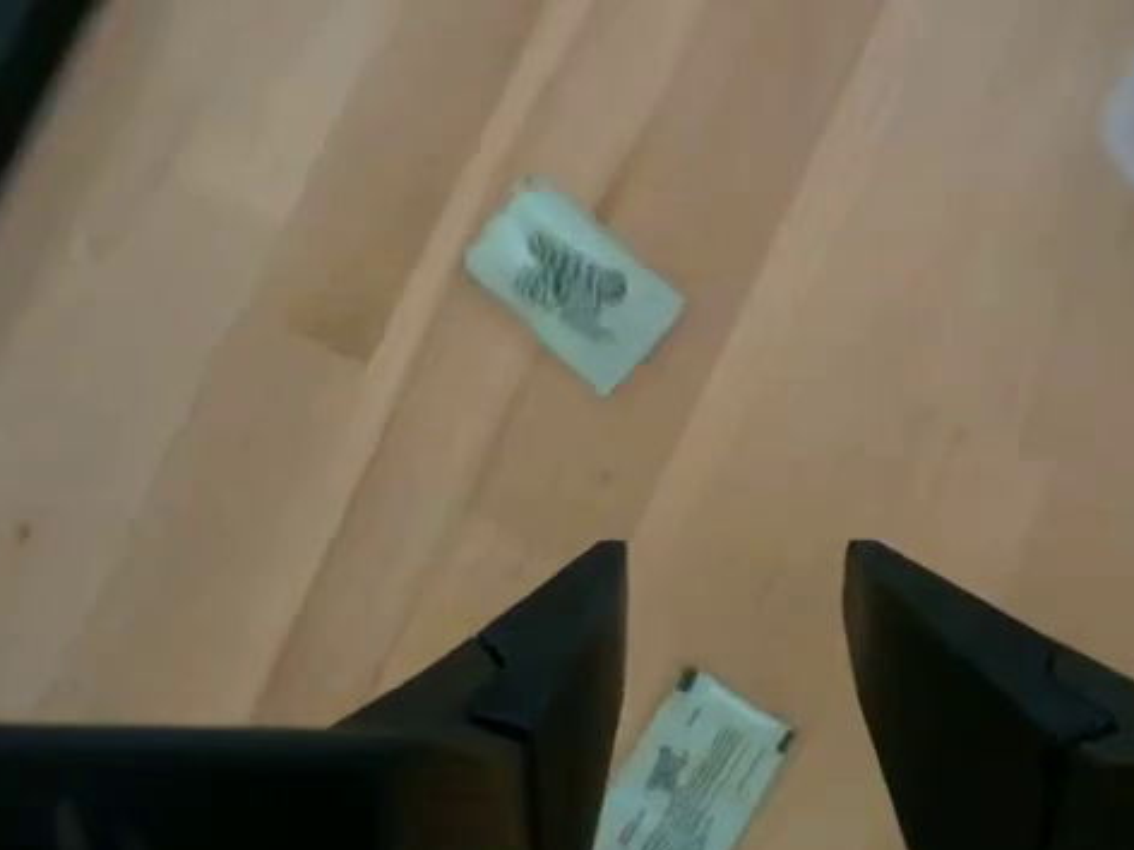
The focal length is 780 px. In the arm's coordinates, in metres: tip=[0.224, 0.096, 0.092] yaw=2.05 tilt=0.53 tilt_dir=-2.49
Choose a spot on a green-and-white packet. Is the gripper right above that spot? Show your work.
Green-and-white packet: pixel (697, 769)
Going straight down, the gripper lands at: (720, 576)
Error right in the picture: about -0.007 m
Error up in the picture: about -0.050 m
Picture right, in the arm's axes = (cos(yaw), sin(yaw)) = (cos(2.05), sin(2.05)) = (-0.461, 0.887)
Picture up, in the arm's axes = (-sin(yaw), cos(yaw)) = (-0.887, -0.461)
Move = error right * picture right + error up * picture up = -0.007 * (-0.461, 0.887) + (-0.050) * (-0.887, -0.461) = (0.048, 0.017) m
Target = tip + move = (0.224, 0.096) + (0.048, 0.017) = (0.272, 0.113) m
Length of the move = sqrt(0.048^2 + 0.017^2) = 0.051 m
Lined up (within 0.02 m)? 0.051 >= 0.02, so no
